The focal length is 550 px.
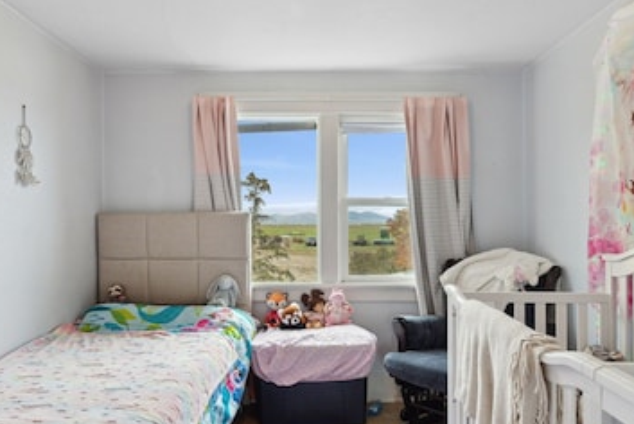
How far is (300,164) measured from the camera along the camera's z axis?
13.1 feet

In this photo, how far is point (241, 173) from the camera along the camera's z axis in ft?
12.9

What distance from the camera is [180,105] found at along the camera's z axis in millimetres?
3832

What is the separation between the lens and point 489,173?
3934 mm

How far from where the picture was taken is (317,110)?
3878 millimetres

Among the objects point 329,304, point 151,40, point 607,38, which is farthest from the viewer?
point 329,304

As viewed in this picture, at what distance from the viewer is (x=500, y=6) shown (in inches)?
106

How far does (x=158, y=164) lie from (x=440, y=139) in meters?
1.96

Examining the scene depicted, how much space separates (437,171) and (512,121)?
651 mm

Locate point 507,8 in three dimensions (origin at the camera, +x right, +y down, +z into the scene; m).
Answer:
(0.91, -0.98, 2.73)

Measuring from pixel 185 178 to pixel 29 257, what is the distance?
127 cm

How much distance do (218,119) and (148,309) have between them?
4.47 ft

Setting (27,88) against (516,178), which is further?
(516,178)

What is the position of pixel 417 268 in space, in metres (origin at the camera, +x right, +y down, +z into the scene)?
(0.67, 0.38, 3.78)

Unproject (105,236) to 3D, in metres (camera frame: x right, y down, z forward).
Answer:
(-1.45, 0.17, 3.70)

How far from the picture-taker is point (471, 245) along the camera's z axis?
3.87m

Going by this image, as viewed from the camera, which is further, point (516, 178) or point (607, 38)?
point (516, 178)

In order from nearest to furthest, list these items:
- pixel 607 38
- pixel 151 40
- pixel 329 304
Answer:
1. pixel 607 38
2. pixel 151 40
3. pixel 329 304

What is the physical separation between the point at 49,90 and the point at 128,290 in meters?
1.37

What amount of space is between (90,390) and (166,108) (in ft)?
7.52

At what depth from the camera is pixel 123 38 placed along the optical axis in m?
3.09

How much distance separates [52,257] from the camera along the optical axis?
3076 millimetres

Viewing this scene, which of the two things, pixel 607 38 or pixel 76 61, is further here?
pixel 76 61
